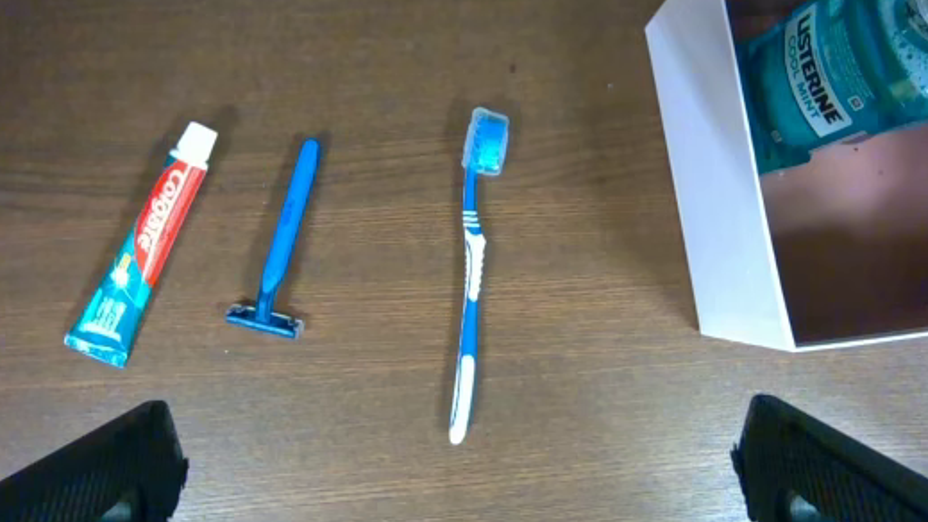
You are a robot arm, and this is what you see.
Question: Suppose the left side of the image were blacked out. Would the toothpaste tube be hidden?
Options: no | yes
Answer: yes

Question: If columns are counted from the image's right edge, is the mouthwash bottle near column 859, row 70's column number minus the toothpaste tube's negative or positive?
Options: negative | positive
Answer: negative

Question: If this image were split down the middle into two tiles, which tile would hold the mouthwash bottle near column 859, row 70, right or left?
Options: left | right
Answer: right

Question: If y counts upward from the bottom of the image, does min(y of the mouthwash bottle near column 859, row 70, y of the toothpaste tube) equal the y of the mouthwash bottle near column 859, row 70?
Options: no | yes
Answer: no

